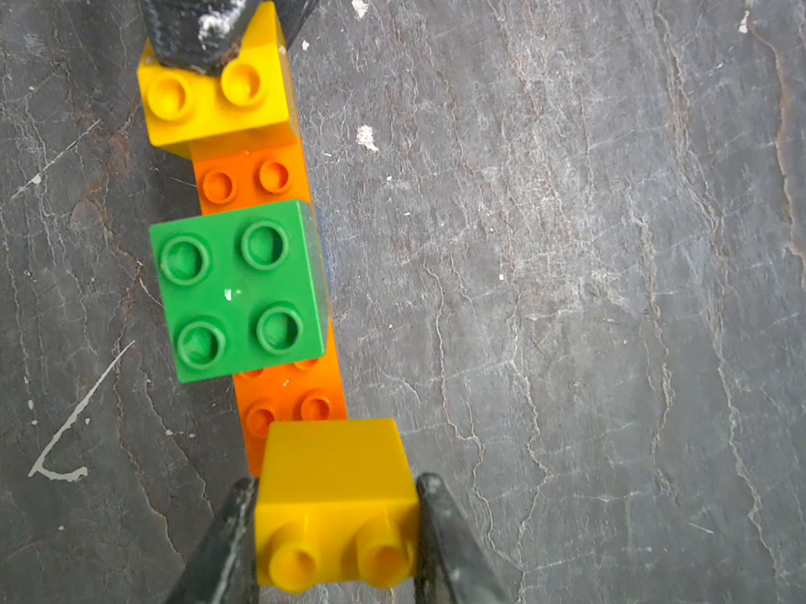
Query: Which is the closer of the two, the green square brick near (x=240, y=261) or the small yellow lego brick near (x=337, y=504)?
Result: Closer: the small yellow lego brick
